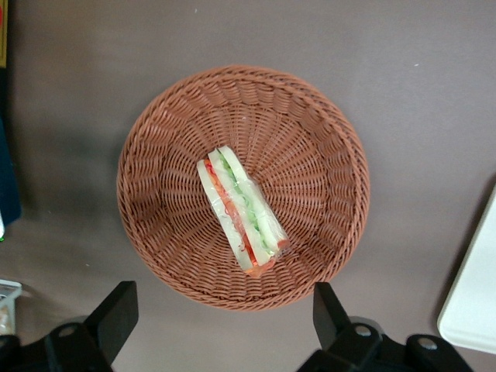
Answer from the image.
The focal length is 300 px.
For the fingertips to meet the sandwich at pixel [241, 210], what sideways, vertical and forward/back shift is required? Answer in metres. Answer: right by 0.004 m; up by 0.006 m; forward by 0.153 m
